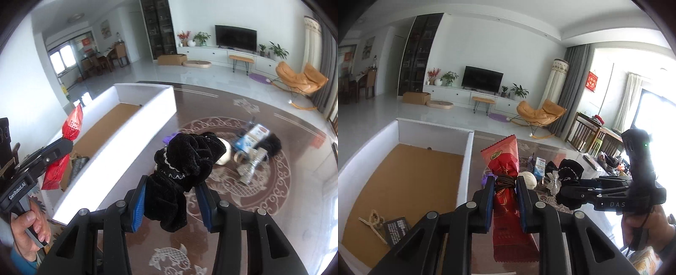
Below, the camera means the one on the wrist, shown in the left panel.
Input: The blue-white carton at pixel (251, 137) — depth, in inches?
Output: 12.5 in.
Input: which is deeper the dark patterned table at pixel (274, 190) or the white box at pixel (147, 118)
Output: The white box.
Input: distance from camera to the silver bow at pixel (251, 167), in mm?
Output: 239 mm.
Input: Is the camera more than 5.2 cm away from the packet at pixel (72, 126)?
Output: Yep.
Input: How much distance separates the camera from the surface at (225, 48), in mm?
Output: 1982 mm.
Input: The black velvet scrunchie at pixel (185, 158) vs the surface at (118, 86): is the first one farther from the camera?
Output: Nope.
